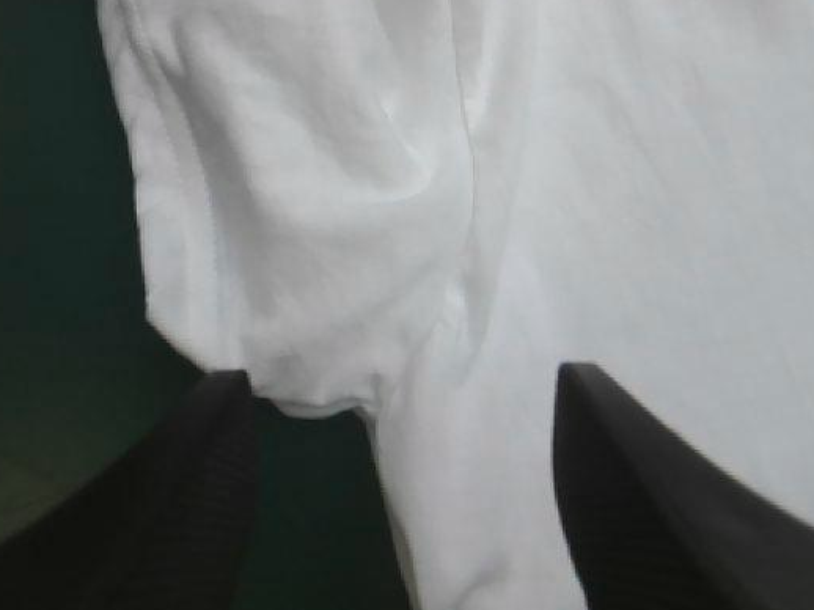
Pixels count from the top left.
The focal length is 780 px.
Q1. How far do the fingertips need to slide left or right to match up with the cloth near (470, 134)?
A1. right 2.0 centimeters

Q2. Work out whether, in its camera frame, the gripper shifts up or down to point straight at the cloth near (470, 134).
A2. up

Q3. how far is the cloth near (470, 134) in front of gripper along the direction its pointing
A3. 11.8 centimeters

